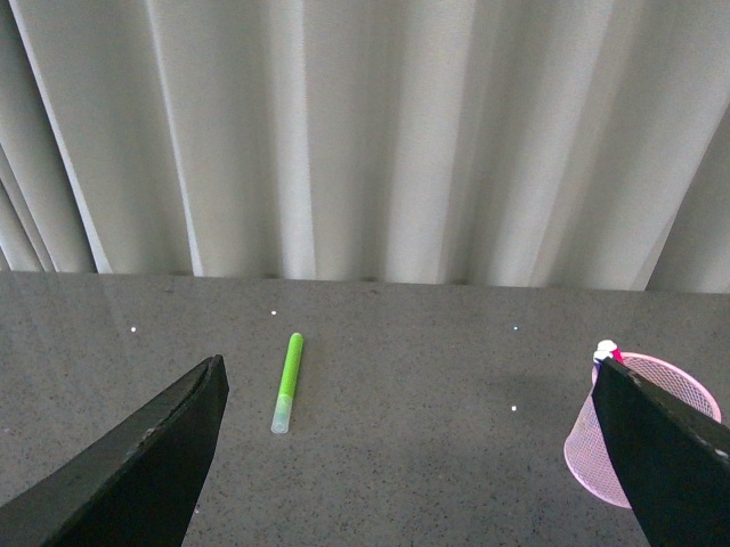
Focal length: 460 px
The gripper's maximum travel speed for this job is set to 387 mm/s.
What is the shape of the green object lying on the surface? The green object is a long, thin, straight stick.
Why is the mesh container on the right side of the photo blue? The mesh container is not blue; it is pink.
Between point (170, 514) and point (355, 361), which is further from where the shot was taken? point (355, 361)
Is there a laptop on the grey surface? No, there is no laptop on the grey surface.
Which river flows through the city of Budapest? The Danube
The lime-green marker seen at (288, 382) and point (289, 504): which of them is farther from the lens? the lime-green marker seen at (288, 382)
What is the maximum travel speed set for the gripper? The maximum travel speed is set to 387 mm/s.
